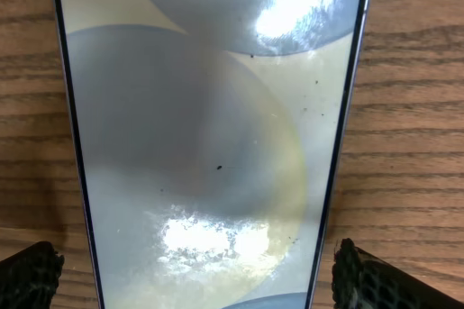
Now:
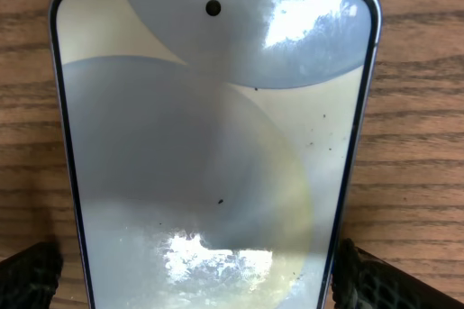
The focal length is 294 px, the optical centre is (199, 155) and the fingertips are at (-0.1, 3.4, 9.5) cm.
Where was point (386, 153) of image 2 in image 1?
[374, 122]
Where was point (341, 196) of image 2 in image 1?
[333, 163]
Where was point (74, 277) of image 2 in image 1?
[77, 247]
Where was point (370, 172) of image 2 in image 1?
[359, 141]
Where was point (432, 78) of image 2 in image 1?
[417, 49]
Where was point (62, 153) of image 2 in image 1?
[64, 124]
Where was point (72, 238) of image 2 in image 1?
[75, 208]
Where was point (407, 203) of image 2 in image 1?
[394, 171]
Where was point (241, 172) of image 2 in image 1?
[238, 138]
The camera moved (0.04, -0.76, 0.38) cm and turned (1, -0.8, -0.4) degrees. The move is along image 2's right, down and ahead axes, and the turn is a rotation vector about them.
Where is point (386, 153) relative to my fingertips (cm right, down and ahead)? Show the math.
Same point in image 1: (374, 122)
Lens distortion: small
With the camera's turn undone = (374, 122) rotated by (-1, 0.8, 0.4) degrees = (379, 128)
Disparity in y = 128 - 153 = -25 px
Pixels from centre = 128 - 155 = -27 px
Depth = (focal length · move down - pixels from centre · move ahead) / disparity = (294 · (-0.76) - (-27) · 0.38) / (-25) = (-223.44 - (-10.26)) / (-25) = -213.18 / (-25) = 8.5 cm
Right of the camera = (x - centre x) · depth / focal length = (386 - 199) · 8.5 / 294 = 5.4 cm
Down from the camera = (y - centre y) · depth / focal length = (153 - 155) · 8.5 / 294 = -0.1 cm
From the fingertips = (right, down, depth) - fingertips = (5.4, -0.1, 8.5) - (-0.1, 3.4, 9.5) = (5.5, -3.5, -1.0) cm
Between the fingers? no
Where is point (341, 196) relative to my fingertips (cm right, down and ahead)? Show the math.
Same point in image 1: (333, 163)
Lens distortion: small
With the camera's turn undone = (333, 163) rotated by (-1, 0.8, 0.4) degrees = (338, 169)
Disparity in y = 169 - 196 = -27 px
Pixels from centre = 169 - 155 = 14 px
Depth = (focal length · move down - pixels from centre · move ahead) / disparity = (294 · (-0.76) - 14 · 0.38) / (-27) = (-223.44 - 5.32) / (-27) = -228.76 / (-27) = 8.5 cm
Right of the camera = (x - centre x) · depth / focal length = (341 - 199) · 8.5 / 294 = 4.1 cm
Down from the camera = (y - centre y) · depth / focal length = (196 - 155) · 8.5 / 294 = 1.2 cm
From the fingertips = (right, down, depth) - fingertips = (4.1, 1.2, 8.5) - (-0.1, 3.4, 9.5) = (4.2, -2.2, -1.0) cm
Between the fingers? no
